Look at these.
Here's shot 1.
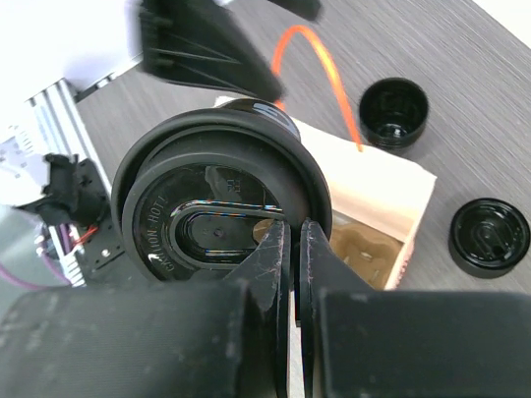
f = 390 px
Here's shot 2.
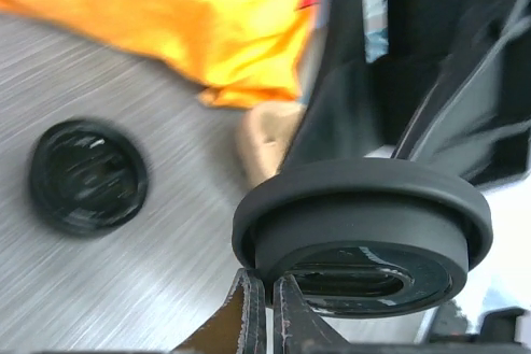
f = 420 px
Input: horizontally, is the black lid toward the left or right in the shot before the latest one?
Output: right
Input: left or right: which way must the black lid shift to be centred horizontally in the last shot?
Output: right
